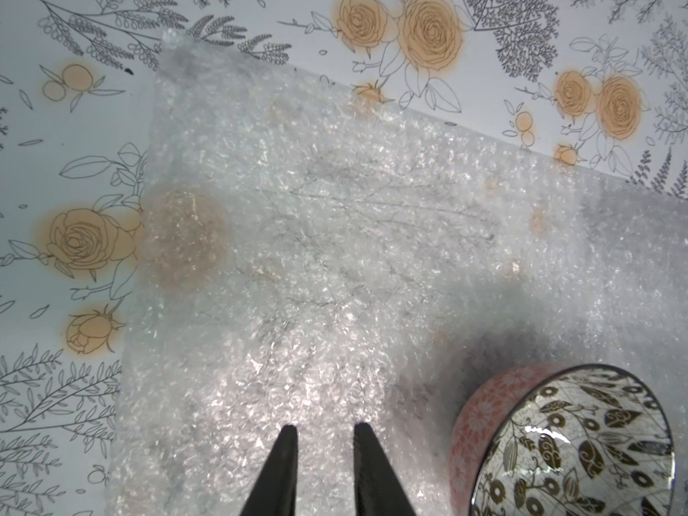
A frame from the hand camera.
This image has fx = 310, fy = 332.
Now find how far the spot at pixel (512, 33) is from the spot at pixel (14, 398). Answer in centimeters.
31.6 cm
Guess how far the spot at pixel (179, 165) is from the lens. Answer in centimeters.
14.2 cm
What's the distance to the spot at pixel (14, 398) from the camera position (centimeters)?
12.5 cm
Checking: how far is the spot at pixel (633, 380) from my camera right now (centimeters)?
15.7 cm
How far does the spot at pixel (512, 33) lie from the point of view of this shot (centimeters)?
19.7 cm
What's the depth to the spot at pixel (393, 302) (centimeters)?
18.0 cm
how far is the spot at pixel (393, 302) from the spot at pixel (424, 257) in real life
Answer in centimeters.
3.1 cm
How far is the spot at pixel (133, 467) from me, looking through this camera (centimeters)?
14.1 cm
